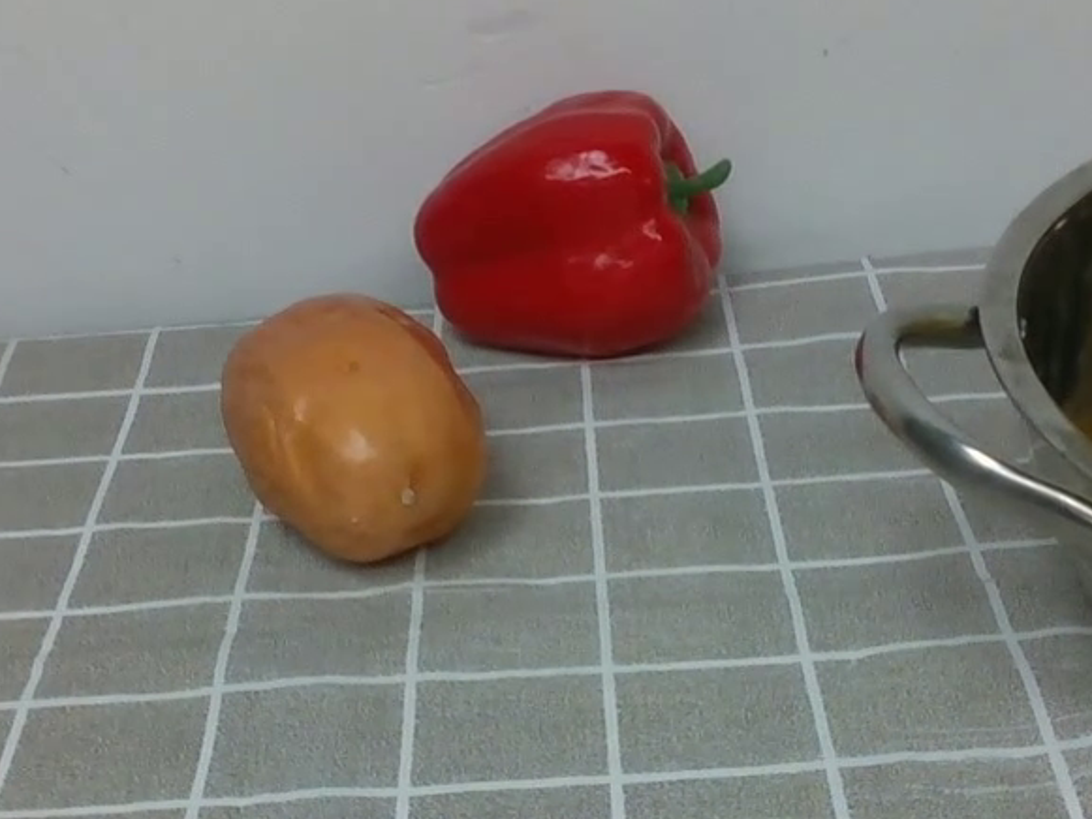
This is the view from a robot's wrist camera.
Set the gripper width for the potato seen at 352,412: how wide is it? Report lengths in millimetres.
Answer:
59 mm.
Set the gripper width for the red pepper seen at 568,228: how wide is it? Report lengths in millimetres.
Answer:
91 mm.
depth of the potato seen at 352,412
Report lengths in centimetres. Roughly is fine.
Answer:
41 cm.
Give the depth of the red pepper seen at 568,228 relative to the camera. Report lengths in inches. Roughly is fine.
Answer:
19 in.
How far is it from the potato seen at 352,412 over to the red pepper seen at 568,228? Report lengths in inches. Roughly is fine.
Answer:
4 in.
